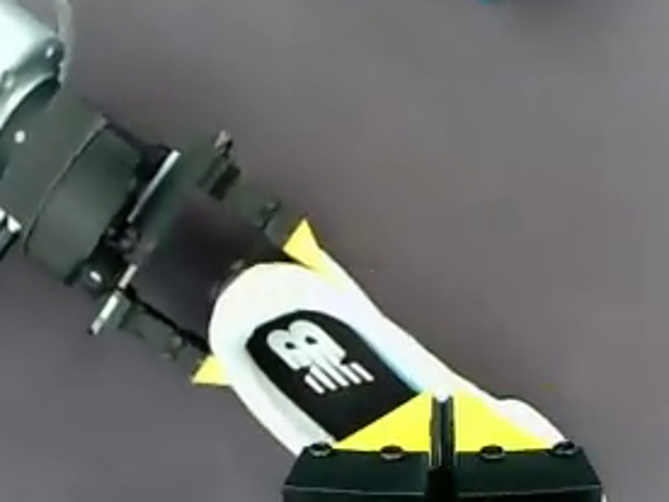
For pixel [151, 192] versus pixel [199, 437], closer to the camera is pixel [151, 192].
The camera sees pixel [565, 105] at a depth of 0.34 meters.
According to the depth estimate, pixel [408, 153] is 0.34 meters from the camera.
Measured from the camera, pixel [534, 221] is 0.33 meters away.
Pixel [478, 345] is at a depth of 0.33 meters.
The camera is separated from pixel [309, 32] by 0.34 meters.
